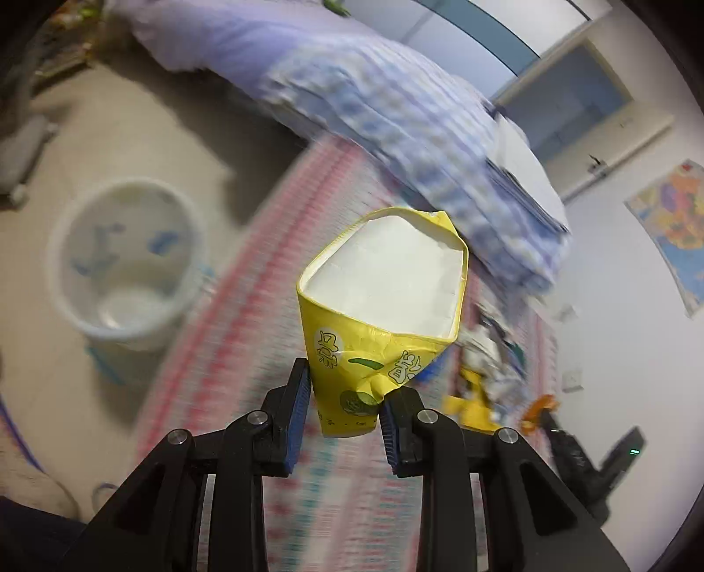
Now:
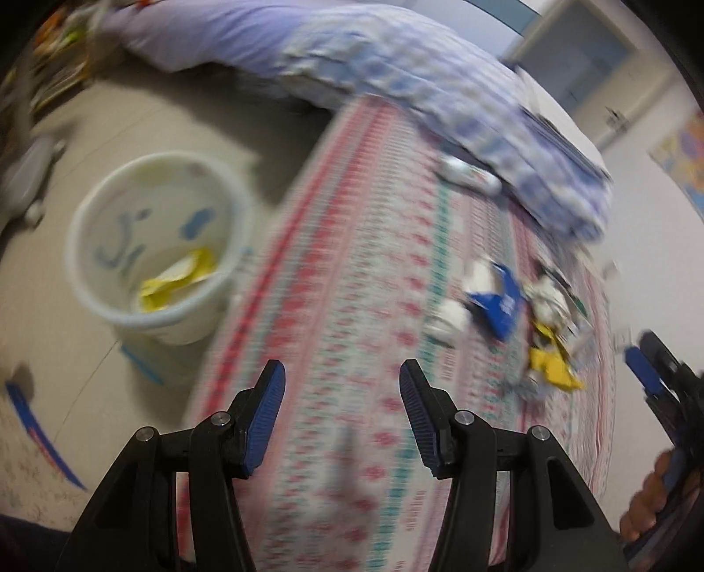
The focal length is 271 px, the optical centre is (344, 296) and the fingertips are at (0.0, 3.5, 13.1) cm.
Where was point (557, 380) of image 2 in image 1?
[475, 425]
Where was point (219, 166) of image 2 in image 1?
[187, 197]
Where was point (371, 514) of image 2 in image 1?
[286, 518]
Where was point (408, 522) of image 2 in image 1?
[320, 530]
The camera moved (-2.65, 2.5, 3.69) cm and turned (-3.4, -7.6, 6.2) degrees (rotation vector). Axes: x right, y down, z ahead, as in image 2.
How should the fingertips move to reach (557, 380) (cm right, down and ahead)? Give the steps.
Match in image 1: (475, 425)
Lens distortion: too large to triangulate
Depth ~ 20.9 cm
Right of the camera ~ 22.6 cm
Down from the camera ~ 8.9 cm
Offset = (right, down, depth) - fingertips = (22.6, 8.9, 20.9) - (0.0, 3.5, 13.1) = (22.6, 5.4, 7.8) cm
If I closed now, would that point be between the fingertips? no
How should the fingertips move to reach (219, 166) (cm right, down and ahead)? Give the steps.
Match in image 1: (187, 197)
Lens distortion: too large to triangulate
Depth ~ 23.4 cm
Right of the camera ~ -12.8 cm
Down from the camera ~ -13.3 cm
Offset = (right, down, depth) - fingertips = (-12.8, -13.3, 23.4) - (0.0, 3.5, 13.1) = (-12.8, -16.8, 10.3) cm
If I closed now, would that point be between the fingertips? no
